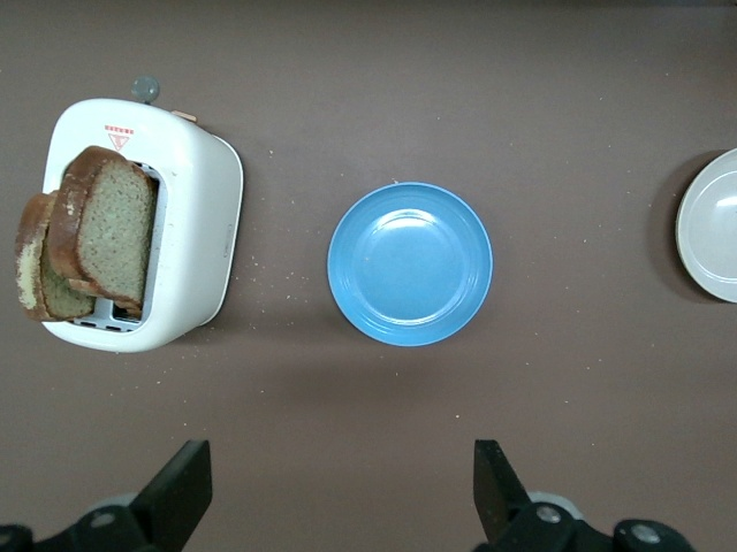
Q1. distance camera pixel (352, 501)
No need to be exact. Write numbers in words.
A1. twenty-three inches

Q2. Report the depth value at pixel (32, 350). No need to be exact. Write numbers in words.
A2. twenty-two inches

Q3. ok so pixel (574, 453) and pixel (123, 255), which one is further away from the camera in this shot
A3. pixel (574, 453)

Q4. Is distance camera to pixel (164, 477) smaller than 2 inches? Reply YES or NO.
A4. NO

Q5. What distance is pixel (418, 497) from the camera at? No need to be exact. Write numbers in words.
A5. twenty-three inches

Q6. what depth is pixel (534, 283) at
No need to be exact. Write numbers in words.
A6. twenty-two inches

Q7. Determine the distance from pixel (534, 283) to pixel (164, 477). No need to be exact. Write numbers in words.
A7. twenty-one inches

Q8. Pixel (574, 453) is how far from pixel (123, 255)? No need to be exact. Write numbers in words.
A8. twenty-three inches

